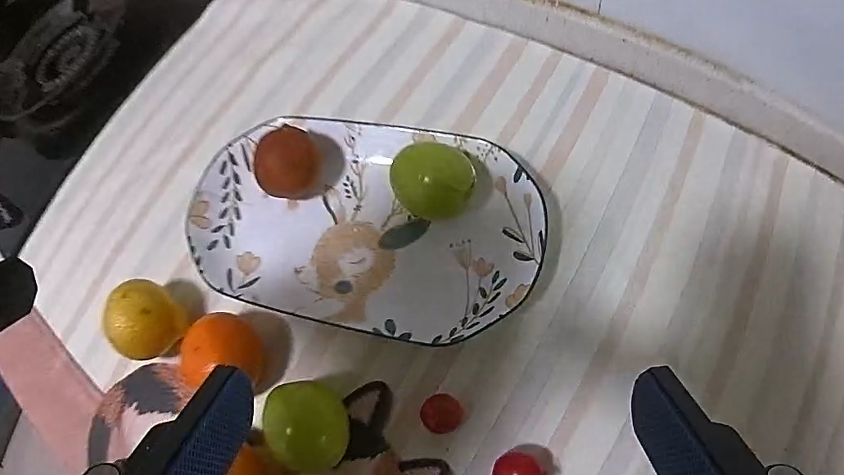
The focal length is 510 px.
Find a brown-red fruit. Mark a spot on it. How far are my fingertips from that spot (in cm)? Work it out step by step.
Where the fingertips would meet: pixel (444, 372), depth ≈ 12.9 cm
Brown-red fruit: pixel (286, 160), depth ≈ 35.2 cm
Ahead = object depth − fingertip depth = 35.2 − 12.9 = 22.3 cm
Right of the fingertips ≈ -11.2 cm
Down from the fingertips ≈ -8.8 cm
Total distance = √(ahead² + right² + down²) = √(22.3² + (-11.2)² + (-8.8)²) = 26.5 cm
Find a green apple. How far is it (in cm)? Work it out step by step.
Location: (434, 179)
Opposite edges: (389, 167), (473, 195)
Span in pixels = √((473 − 389)² + (195 − 167)²) = 89 px
Real span ≈ 6.1 cm
Distance from the camera = focal length × real span / span in pixels = 510 × 6.1 / 89 = 35.0 cm
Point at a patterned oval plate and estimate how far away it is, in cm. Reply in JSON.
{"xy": [248, 265], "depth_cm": 36.9}
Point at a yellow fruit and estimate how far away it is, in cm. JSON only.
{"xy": [142, 318], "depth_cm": 31.4}
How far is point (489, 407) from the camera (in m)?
0.319
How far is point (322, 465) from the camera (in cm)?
28.3
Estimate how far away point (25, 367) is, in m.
0.362
